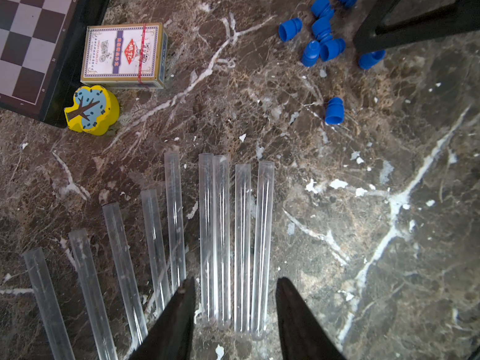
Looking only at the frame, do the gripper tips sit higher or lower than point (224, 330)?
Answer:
In the frame, the gripper tips appear higher than point (224, 330).
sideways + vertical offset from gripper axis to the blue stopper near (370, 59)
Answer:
Needs 12.6 centimeters right and 8.6 centimeters up to point at the blue stopper near (370, 59).
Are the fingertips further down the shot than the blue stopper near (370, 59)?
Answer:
Yes.
